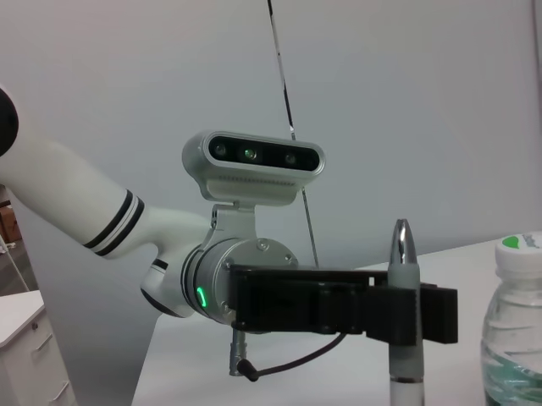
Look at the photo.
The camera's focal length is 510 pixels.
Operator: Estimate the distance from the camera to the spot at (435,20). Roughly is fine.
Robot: roughly 708 mm
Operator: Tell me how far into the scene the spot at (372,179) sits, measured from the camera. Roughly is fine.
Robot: roughly 759 mm
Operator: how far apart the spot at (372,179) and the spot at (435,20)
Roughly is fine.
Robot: roughly 234 mm
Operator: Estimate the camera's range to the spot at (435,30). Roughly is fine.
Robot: roughly 711 mm
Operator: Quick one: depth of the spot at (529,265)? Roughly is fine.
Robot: roughly 288 mm
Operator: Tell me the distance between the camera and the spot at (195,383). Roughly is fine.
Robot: roughly 545 mm
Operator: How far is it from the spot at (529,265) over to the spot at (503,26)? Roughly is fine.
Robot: roughly 531 mm
